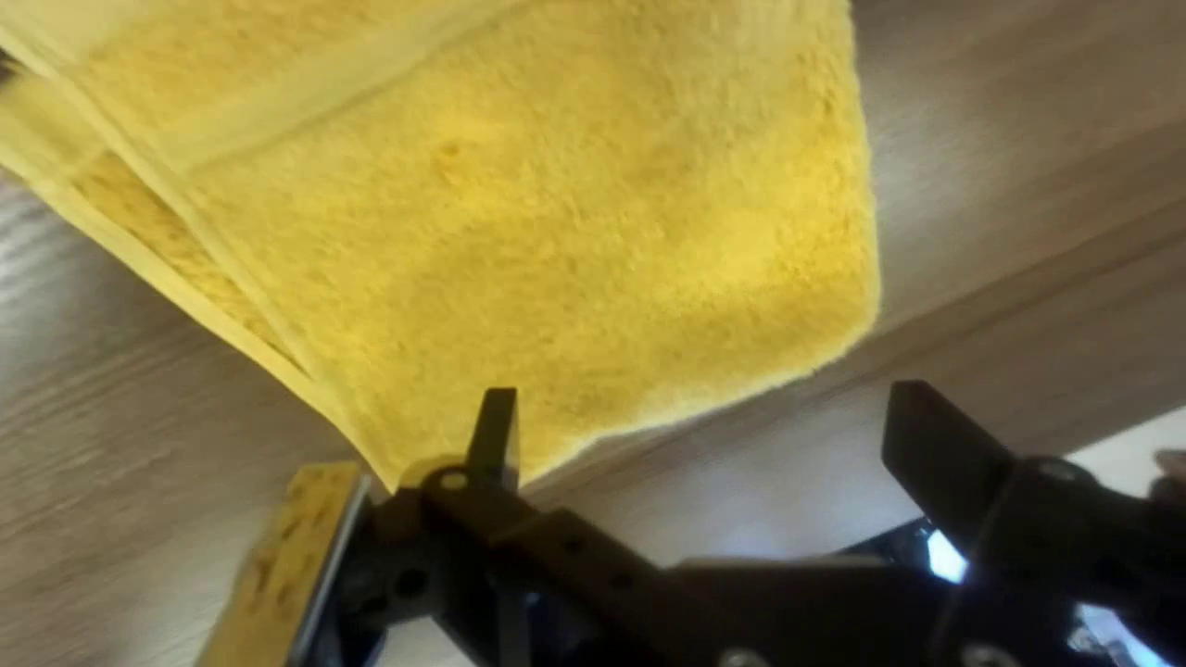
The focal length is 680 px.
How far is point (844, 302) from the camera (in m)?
0.23
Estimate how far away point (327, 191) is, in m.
0.17
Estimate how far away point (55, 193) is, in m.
0.15
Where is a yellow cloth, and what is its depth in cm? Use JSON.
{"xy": [459, 195], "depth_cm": 17.6}
